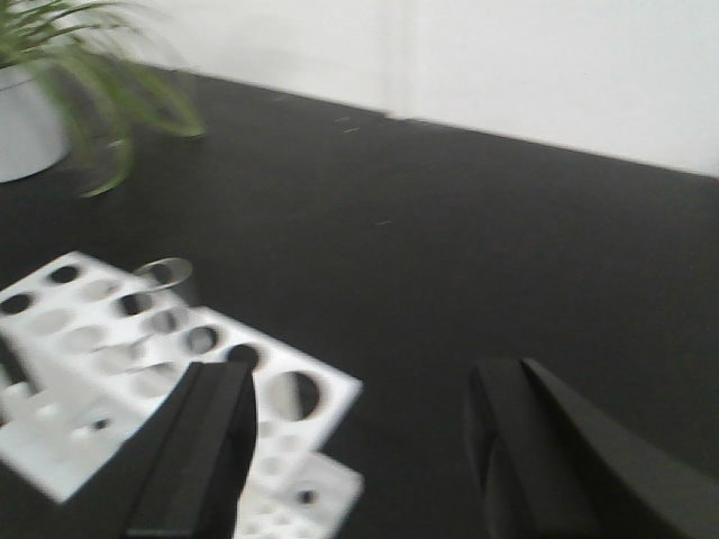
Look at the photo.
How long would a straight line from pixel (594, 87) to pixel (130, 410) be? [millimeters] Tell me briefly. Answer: ~640 millimeters
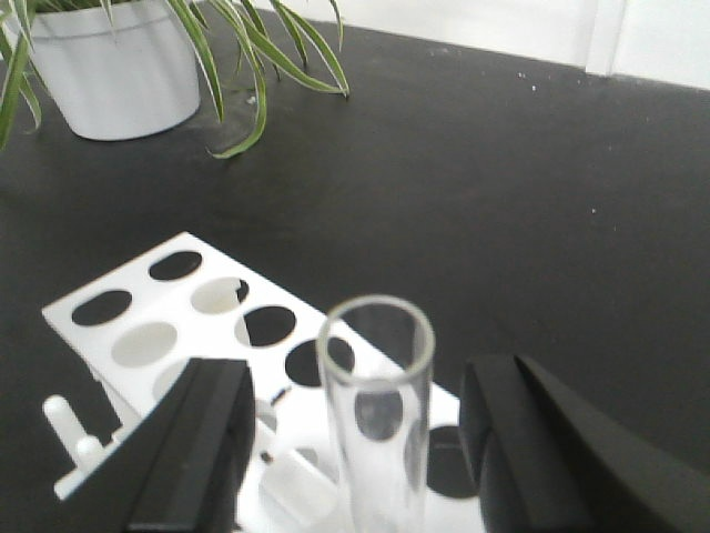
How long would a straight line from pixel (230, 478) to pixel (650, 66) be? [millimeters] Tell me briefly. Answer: ~675 millimeters
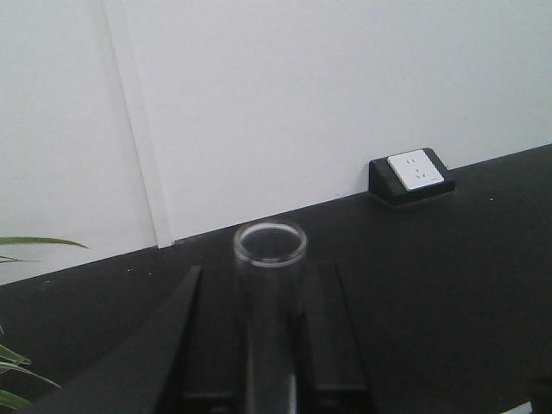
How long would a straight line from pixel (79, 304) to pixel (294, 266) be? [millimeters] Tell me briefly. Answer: ~644 millimeters
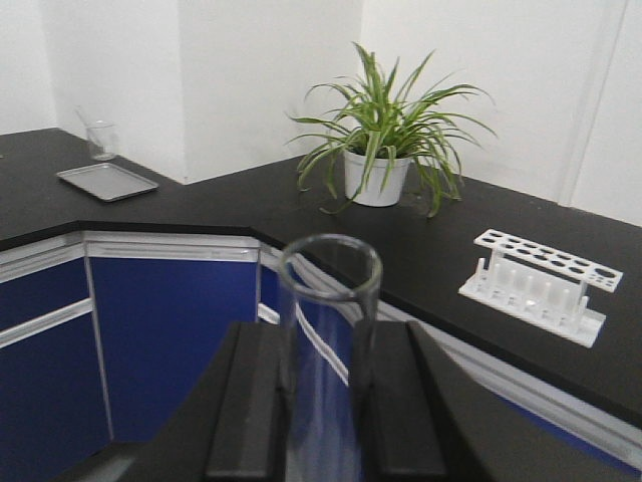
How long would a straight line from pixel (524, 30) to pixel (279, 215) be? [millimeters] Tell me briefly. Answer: ~813 millimeters
